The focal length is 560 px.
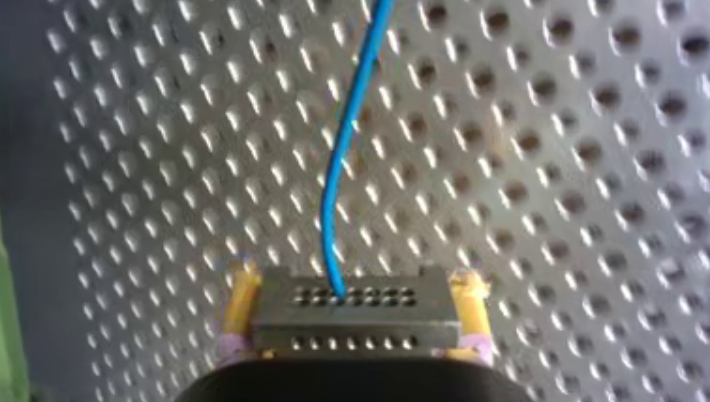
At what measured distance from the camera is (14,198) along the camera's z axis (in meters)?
0.272

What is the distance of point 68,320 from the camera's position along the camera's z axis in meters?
0.297

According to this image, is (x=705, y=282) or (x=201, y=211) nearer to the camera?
(x=705, y=282)

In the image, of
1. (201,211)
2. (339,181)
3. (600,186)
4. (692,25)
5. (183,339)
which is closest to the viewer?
(692,25)

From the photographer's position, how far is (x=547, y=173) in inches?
7.95

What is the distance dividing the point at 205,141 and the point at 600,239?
15.7 centimetres

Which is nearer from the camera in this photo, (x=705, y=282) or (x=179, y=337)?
(x=705, y=282)

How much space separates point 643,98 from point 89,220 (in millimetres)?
236

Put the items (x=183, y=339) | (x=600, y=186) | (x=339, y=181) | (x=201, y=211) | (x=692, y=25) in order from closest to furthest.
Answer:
(x=692, y=25)
(x=600, y=186)
(x=339, y=181)
(x=201, y=211)
(x=183, y=339)

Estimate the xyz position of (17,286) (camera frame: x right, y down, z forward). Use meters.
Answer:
(-0.177, 0.045, 0.296)

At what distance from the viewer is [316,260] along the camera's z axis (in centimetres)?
24.3

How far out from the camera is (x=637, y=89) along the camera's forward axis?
18.4cm

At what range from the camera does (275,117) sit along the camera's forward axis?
0.220 metres

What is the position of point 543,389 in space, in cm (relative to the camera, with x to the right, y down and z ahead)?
(7.9, 8.0, 23.9)

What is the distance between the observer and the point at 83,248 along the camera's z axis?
10.85 inches

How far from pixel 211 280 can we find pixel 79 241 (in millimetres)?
70

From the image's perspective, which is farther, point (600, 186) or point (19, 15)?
point (19, 15)

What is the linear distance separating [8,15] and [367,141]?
0.515 feet

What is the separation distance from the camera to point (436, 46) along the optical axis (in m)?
0.195

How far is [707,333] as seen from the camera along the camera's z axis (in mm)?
211

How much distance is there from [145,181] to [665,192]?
204 millimetres

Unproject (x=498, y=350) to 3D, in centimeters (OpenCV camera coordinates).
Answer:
(6.0, 6.2, 23.6)

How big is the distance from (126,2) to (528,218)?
0.172 meters
